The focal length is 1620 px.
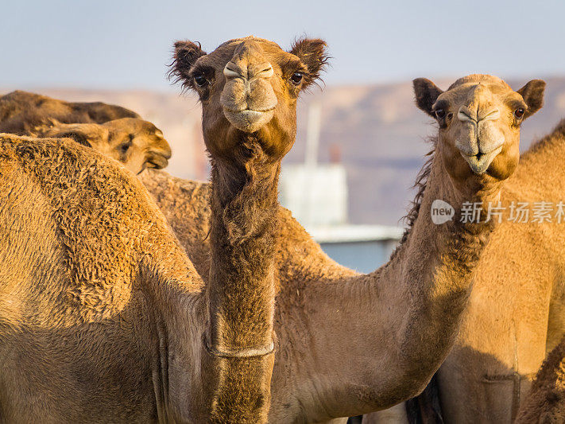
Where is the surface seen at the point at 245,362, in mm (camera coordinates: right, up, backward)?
(-147, -590, -6372)

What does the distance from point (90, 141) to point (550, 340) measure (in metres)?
3.28

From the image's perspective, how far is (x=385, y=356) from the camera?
26.2ft

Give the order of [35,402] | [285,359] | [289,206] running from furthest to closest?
[289,206] > [285,359] > [35,402]

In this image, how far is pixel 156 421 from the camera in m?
7.73

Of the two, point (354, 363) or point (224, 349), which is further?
point (354, 363)

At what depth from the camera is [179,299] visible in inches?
289

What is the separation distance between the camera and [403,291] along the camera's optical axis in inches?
317

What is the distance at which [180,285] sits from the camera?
7545 millimetres

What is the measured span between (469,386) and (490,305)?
525 millimetres

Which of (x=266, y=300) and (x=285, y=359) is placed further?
(x=285, y=359)

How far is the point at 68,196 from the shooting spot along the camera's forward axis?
8012 mm

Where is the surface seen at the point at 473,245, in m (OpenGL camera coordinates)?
(0.87, -0.15, -7.37)

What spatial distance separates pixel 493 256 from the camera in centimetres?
1017

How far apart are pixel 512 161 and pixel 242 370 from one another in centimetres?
166

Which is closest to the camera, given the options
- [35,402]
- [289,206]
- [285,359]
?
[35,402]

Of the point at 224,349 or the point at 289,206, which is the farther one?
the point at 289,206

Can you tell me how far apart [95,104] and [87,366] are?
240 inches

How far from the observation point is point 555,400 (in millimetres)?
6195

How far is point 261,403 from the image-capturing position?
6.64m

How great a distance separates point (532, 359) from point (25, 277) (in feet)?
11.3

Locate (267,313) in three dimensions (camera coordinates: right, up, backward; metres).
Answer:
(-0.06, -0.40, -6.36)

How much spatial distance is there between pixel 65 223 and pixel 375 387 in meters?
1.71
